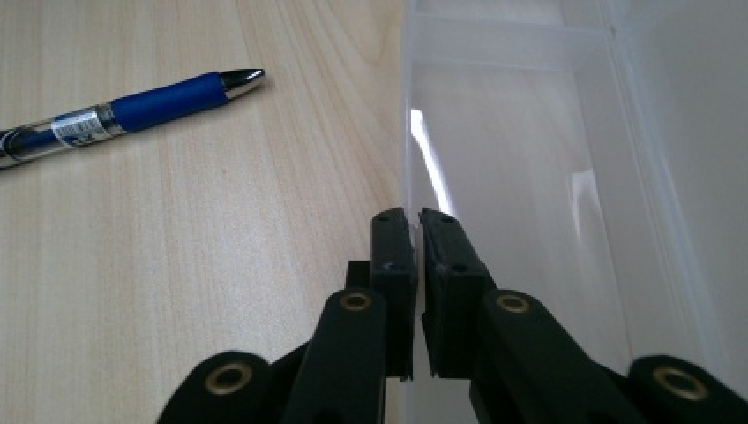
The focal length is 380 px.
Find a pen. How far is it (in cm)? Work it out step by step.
Pixel: (131, 113)
Endpoints: (126, 98), (135, 130)
Apparent size = sqrt((135 - 126)^2 + (130 - 98)^2) = 33 px
Physical size ≈ 1.1 cm
Depth = focal length * physical size / apparent size = 380 * 1.1 / 33 = 12.7 cm
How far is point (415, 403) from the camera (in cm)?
9.2
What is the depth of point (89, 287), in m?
0.12
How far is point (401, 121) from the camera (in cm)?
13.8
